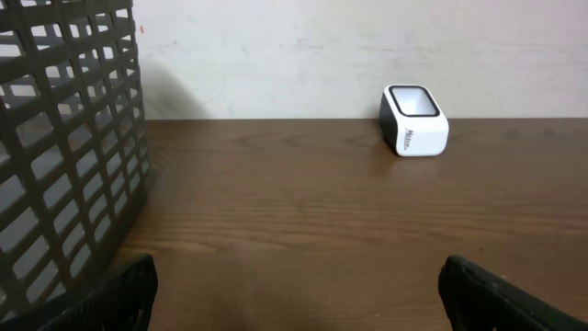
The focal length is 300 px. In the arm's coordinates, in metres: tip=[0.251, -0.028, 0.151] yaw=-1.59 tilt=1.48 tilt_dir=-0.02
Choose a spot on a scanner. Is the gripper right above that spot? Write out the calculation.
Scanner: at (414, 119)
Going straight down, the gripper lands: below the picture
Gap right in the picture ≈ 0.192 m
Gap up in the picture ≈ 0.379 m
Picture right, in the arm's axes = (cos(yaw), sin(yaw)) = (cos(-1.59), sin(-1.59)) = (-0.019, -1.000)
Picture up, in the arm's axes = (-sin(yaw), cos(yaw)) = (1.000, -0.019)
Move = gap right × picture right + gap up × picture up = 0.192 × (-0.019, -1.000) + 0.379 × (1.000, -0.019) = (0.375, -0.199) m
Goal = tip + move = (0.251, -0.028) + (0.375, -0.199) = (0.626, -0.227) m
Distance to move = √(0.375² + (-0.199)²) = 0.425 m
Lined up (within 0.02 m)? 0.425 ≥ 0.02, so no
